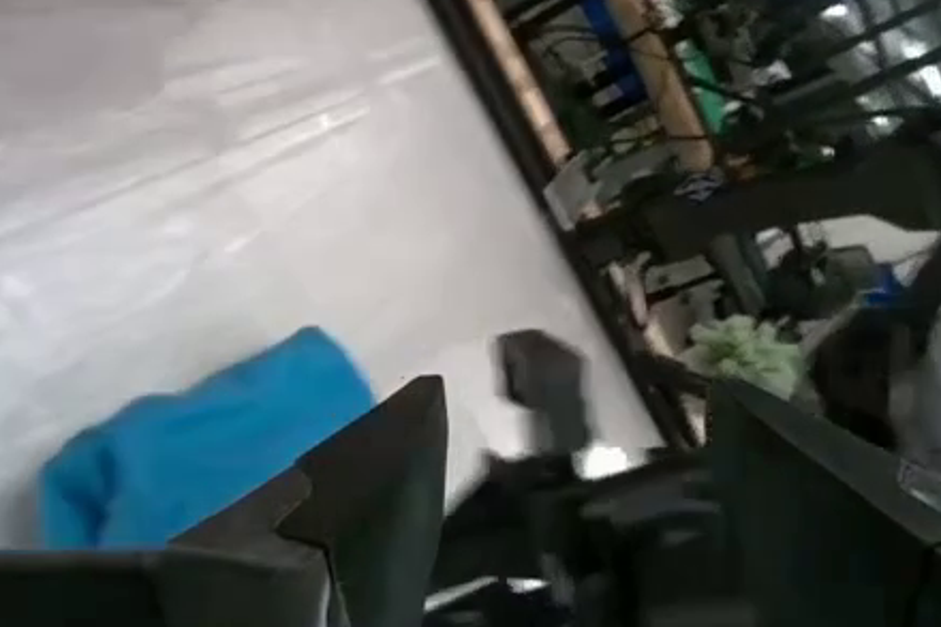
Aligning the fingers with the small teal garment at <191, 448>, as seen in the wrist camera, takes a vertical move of 10.8 centimeters down.
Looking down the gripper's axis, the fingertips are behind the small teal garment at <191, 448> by 15.8 centimeters.
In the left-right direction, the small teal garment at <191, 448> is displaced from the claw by 14.8 centimeters left.
